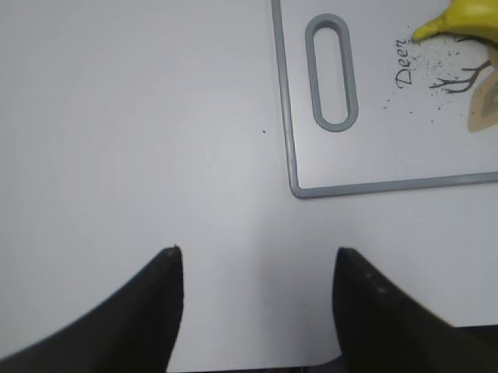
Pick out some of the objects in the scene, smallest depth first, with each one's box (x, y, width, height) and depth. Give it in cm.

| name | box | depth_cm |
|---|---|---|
| yellow banana | [412, 0, 86, 43] | 32.0 |
| white cutting board | [282, 0, 216, 188] | 34.2 |

